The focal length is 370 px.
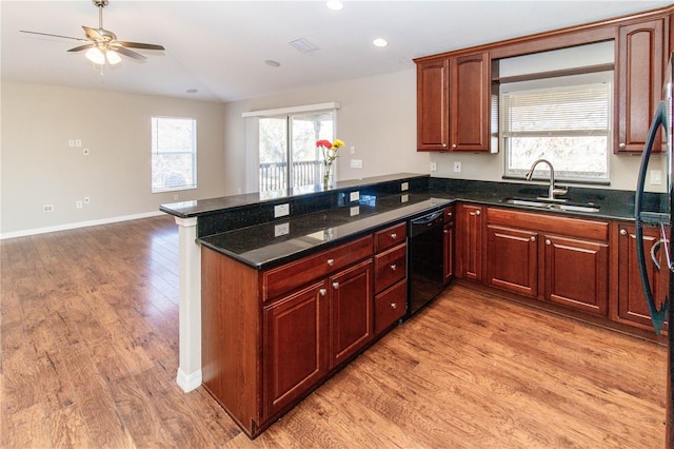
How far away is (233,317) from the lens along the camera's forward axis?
6.10ft

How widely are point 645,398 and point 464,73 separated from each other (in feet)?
9.89

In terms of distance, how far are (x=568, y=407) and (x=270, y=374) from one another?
5.27ft

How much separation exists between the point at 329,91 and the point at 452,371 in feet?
14.8

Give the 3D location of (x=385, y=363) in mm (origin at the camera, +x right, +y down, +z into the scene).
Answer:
(319, 902, 2424)

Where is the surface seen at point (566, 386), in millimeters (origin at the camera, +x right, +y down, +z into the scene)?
(1349, 952, 2191)

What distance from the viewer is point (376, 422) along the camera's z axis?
1.89 m

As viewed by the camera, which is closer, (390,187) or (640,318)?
(640,318)

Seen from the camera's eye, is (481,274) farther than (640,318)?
Yes

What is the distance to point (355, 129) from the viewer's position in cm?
533

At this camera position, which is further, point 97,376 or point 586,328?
point 586,328

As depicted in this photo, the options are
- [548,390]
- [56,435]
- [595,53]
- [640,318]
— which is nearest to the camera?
[56,435]

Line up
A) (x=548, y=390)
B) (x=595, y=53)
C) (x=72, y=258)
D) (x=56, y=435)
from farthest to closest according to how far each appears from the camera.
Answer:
(x=72, y=258) > (x=595, y=53) > (x=548, y=390) > (x=56, y=435)

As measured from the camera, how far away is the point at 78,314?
310 centimetres

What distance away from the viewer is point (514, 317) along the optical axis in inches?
122

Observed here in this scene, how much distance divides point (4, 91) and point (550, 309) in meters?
7.60

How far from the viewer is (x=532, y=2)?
2.93m

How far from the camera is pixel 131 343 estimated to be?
2.67 metres

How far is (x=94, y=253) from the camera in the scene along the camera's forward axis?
16.1ft

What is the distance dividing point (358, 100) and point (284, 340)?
4146 millimetres

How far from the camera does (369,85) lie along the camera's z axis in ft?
16.7

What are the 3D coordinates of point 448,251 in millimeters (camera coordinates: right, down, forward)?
(1063, 257, 3561)

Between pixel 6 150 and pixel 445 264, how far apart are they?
6.48 meters
